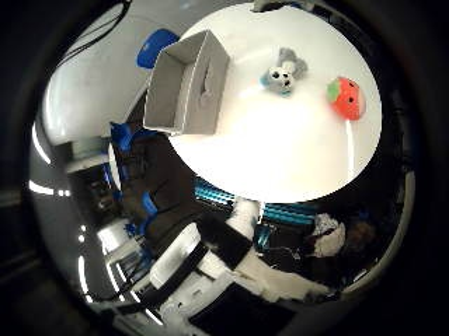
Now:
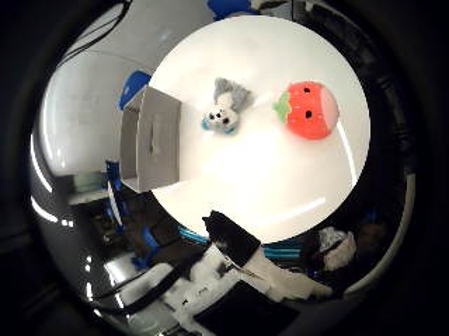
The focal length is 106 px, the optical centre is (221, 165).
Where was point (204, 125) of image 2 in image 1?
[264, 80]
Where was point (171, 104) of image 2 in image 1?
[223, 56]
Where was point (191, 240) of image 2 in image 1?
[207, 200]
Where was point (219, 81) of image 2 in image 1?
[286, 50]
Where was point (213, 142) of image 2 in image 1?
[264, 100]
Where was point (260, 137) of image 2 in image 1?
[309, 106]
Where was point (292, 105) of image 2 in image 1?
[341, 89]
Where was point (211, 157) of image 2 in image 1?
[260, 113]
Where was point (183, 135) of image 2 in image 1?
[228, 87]
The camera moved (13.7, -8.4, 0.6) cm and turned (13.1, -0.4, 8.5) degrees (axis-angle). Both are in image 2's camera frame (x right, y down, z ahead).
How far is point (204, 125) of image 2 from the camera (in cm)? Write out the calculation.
In image 1: (264, 80)
Lens distortion: too large to triangulate
Depth ≈ 27.7 cm
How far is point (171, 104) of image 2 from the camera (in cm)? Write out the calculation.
In image 1: (223, 56)
Lens distortion: too large to triangulate
Depth ≈ 32.4 cm
